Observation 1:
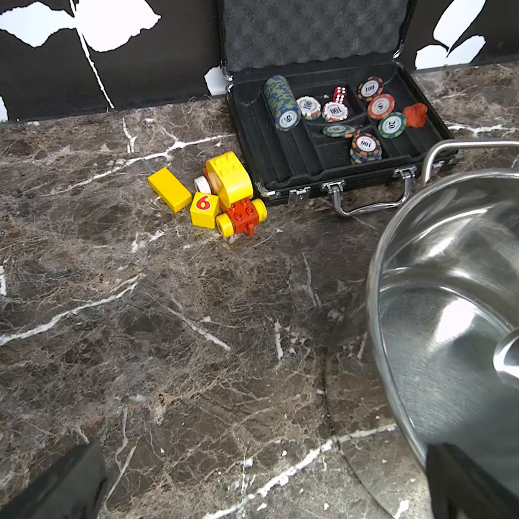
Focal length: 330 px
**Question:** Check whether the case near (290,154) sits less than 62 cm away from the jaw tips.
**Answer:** Yes

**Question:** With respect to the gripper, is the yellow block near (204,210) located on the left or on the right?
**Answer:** Left

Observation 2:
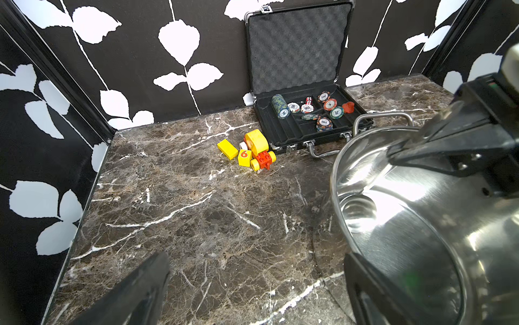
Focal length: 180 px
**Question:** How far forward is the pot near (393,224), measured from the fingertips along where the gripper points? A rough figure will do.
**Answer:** 20 cm

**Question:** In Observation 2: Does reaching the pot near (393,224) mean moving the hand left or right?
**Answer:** Right

